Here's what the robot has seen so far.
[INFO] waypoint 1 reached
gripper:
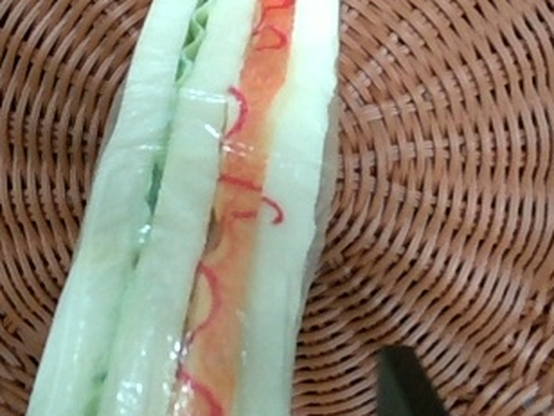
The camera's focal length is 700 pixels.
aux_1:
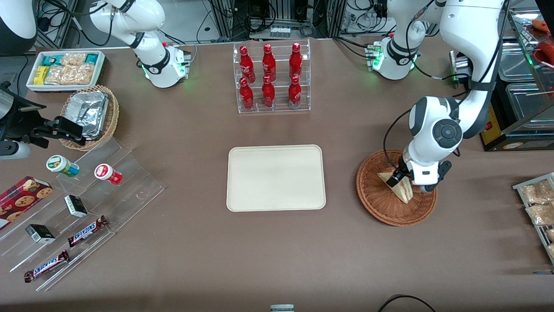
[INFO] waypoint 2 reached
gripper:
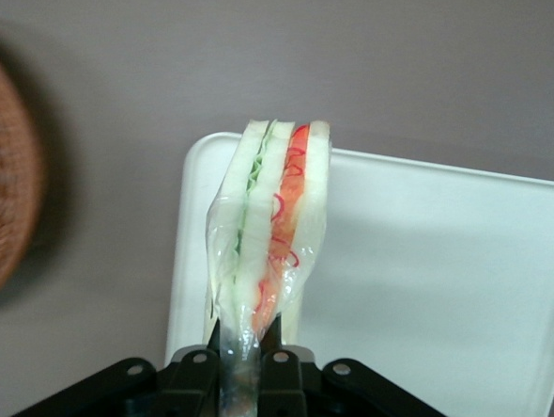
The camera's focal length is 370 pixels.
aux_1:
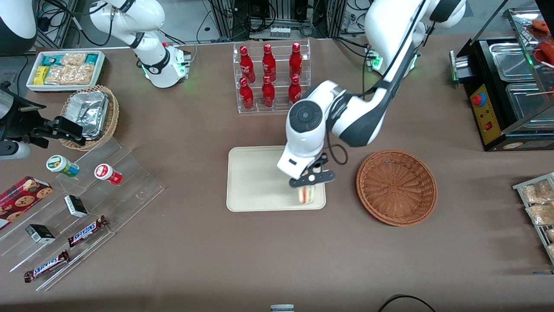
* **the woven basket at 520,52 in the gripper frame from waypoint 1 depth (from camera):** 215 millimetres
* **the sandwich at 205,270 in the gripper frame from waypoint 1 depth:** 138 millimetres
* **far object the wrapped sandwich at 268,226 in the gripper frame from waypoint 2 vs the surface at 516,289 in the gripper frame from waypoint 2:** The surface at 516,289 in the gripper frame from waypoint 2
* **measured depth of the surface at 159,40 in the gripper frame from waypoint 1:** 161 millimetres
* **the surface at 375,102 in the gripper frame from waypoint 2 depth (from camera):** 323 millimetres
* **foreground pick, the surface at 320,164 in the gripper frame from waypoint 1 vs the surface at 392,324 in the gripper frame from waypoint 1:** The surface at 320,164 in the gripper frame from waypoint 1
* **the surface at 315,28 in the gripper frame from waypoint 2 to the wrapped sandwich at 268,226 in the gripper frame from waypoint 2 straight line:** 233 millimetres
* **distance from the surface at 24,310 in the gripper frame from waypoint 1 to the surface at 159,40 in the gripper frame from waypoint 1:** 119 millimetres
